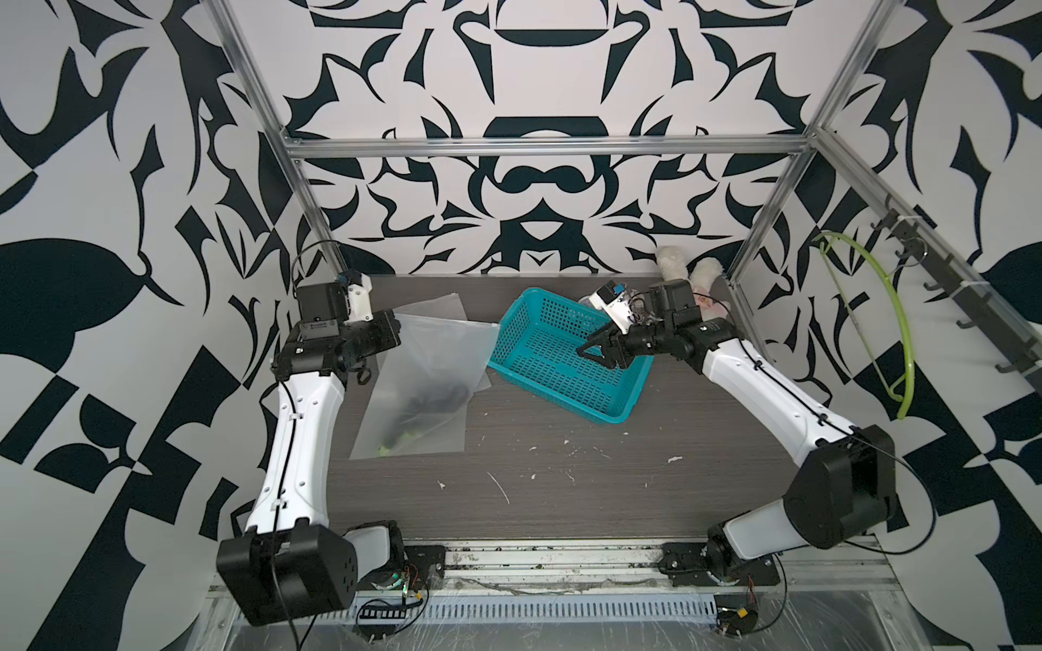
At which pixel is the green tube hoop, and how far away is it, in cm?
(833, 235), 84.7 cm
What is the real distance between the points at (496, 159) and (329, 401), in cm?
71.1
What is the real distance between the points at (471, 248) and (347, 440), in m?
0.612
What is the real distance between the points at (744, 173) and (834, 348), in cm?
45.7
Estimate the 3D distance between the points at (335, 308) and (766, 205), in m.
1.066
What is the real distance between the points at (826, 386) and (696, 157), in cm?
59.9
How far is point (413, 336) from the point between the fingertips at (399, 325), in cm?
4.8
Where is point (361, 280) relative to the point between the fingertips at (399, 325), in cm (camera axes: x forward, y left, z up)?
-7.9, 4.1, 7.8
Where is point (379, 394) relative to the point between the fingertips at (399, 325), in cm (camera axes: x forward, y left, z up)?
1.9, 4.6, -13.5
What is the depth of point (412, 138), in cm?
93.7
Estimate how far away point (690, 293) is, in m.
0.651
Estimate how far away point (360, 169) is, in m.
0.993
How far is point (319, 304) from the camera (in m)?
0.562
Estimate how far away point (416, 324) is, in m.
0.799
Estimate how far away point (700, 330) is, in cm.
60.4
